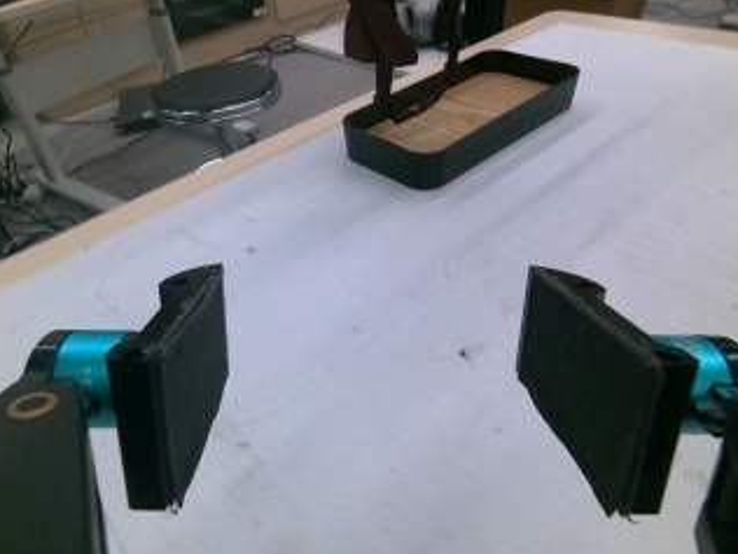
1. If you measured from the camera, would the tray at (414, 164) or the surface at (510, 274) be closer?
surface at (510, 274)
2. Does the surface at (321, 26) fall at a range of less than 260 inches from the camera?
yes
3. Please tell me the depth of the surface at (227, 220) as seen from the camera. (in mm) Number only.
359
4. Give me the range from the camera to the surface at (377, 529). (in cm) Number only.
19.6
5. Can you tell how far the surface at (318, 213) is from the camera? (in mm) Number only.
359
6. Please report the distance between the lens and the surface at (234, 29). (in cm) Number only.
252.6
